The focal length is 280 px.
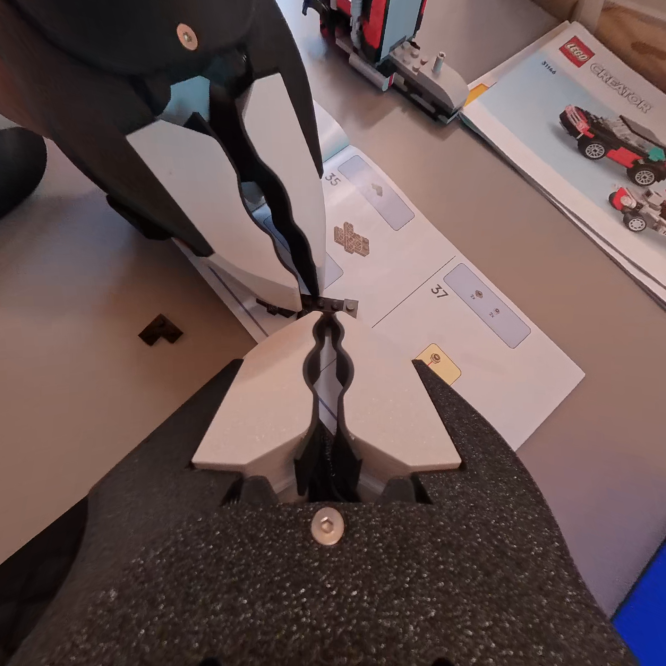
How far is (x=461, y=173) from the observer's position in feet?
0.594

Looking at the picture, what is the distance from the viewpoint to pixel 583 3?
7.84 inches

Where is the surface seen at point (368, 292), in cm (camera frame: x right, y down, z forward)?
(2.0, -2.4, 16.2)

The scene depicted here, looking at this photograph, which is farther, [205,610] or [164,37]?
[164,37]

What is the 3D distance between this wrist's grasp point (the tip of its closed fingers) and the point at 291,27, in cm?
22.5

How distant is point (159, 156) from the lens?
0.089 m

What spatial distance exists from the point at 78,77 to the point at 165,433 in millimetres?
97

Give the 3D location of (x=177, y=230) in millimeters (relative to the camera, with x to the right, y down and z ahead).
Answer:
(-54, -35, 97)

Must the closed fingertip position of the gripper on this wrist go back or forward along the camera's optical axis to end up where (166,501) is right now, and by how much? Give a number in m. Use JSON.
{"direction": "back", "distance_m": 0.088}

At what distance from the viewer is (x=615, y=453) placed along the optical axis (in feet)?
0.478

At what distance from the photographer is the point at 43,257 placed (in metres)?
0.161

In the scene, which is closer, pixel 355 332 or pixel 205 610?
pixel 205 610

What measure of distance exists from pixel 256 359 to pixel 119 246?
134mm

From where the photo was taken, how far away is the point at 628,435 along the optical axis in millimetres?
148

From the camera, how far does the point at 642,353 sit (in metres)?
0.158

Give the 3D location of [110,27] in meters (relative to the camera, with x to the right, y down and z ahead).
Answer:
(-0.059, -0.081, 0.074)

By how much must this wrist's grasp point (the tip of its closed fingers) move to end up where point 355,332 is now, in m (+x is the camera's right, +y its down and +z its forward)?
(0.011, 0.008, -0.034)

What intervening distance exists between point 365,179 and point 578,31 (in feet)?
0.669

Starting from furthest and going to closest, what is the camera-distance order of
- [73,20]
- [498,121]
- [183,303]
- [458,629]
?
[498,121], [183,303], [73,20], [458,629]

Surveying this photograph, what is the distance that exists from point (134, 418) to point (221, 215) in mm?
113

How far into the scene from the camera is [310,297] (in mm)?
156

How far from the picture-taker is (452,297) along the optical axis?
162 mm

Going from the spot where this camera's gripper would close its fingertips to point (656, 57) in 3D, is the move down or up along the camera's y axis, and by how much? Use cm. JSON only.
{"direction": "up", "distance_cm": 18.0}

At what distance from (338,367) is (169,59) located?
0.111m

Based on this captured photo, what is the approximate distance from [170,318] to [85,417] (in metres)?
0.064

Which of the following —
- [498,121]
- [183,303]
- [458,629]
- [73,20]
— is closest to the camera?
[458,629]
